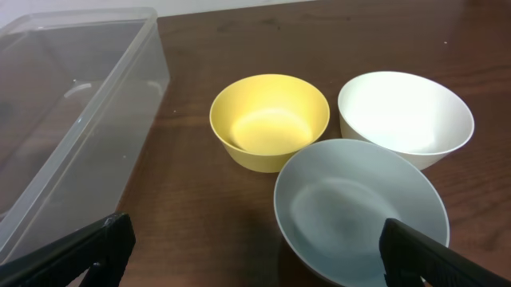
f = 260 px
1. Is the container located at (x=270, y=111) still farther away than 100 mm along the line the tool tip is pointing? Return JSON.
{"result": true}
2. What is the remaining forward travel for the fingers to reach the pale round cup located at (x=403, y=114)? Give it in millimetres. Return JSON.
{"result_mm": 213}
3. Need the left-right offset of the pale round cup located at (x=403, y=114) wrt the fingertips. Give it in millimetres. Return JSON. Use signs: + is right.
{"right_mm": 172}
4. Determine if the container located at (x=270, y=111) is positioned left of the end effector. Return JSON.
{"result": false}
